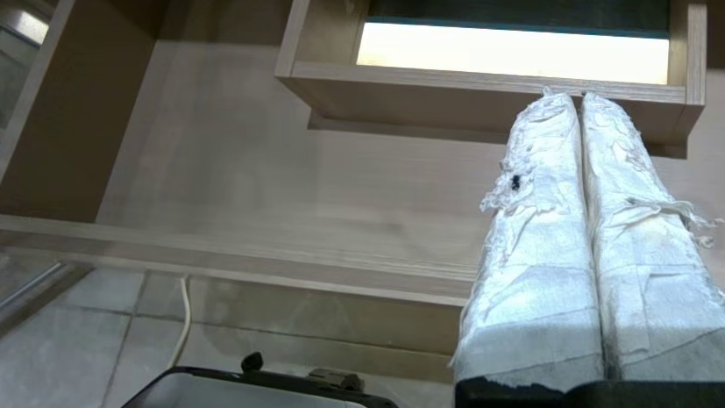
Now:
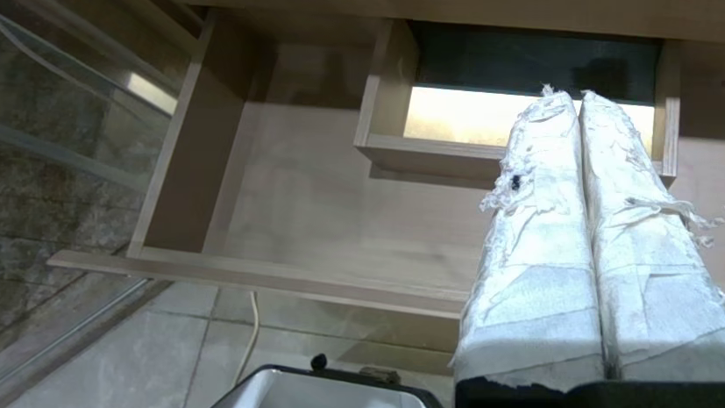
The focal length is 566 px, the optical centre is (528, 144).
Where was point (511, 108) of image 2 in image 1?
[489, 43]
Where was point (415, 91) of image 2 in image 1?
[368, 26]
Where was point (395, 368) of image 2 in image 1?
[354, 370]
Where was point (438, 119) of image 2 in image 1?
[398, 58]
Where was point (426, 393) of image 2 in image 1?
[383, 401]
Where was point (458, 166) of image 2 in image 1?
[415, 105]
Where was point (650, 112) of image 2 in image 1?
[663, 45]
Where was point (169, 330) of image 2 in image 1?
[83, 329]
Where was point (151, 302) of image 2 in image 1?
[62, 295]
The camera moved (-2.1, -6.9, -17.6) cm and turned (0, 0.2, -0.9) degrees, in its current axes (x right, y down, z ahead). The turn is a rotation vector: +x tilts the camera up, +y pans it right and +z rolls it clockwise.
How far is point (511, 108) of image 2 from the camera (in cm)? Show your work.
In image 1: (489, 43)
Lens distortion: small
Corrected for the turn = (489, 43) rotated by (0, -0.2, 0.9) degrees = (489, 42)
Parallax in y = 42 − 108 = -66 px
Pixels from centre = 42 − 144 = -102 px
Depth = (focal length × move down − pixels from centre × move ahead) / parallax = (566 × (-6.9) − (-102) × (-17.6)) / (-66) = (-3905.4 − 1795.2) / (-66) = -5700.6 / (-66) = 86.4 cm
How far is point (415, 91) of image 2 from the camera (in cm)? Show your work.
In image 1: (368, 26)
Lens distortion: small
Corrected for the turn = (368, 26) rotated by (0, -0.2, 0.9) degrees = (368, 23)
Parallax in y = 23 − 91 = -68 px
Pixels from centre = 23 − 144 = -121 px
Depth = (focal length × move down − pixels from centre × move ahead) / parallax = (566 × (-6.9) − (-121) × (-17.6)) / (-68) = (-3905.4 − 2129.6) / (-68) = -6035 / (-68) = 88.8 cm
